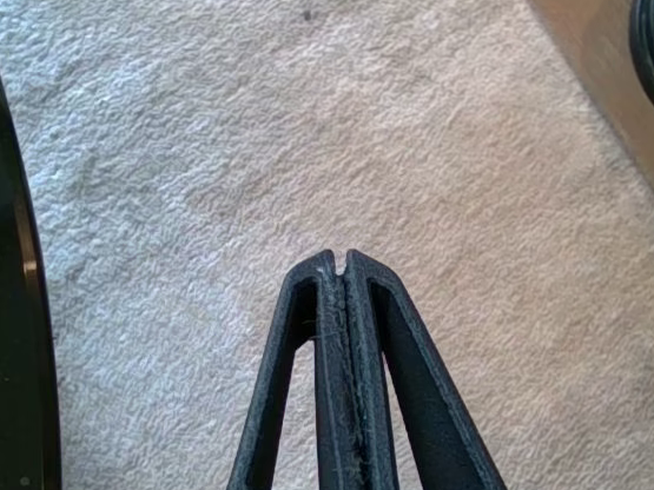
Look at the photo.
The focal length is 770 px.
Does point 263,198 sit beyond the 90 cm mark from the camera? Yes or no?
no
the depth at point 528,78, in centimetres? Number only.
74.2
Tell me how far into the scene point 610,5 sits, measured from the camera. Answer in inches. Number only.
30.4
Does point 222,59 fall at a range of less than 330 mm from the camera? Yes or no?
no
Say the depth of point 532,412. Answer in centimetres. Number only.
68.0
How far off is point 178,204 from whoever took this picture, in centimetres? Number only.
68.6
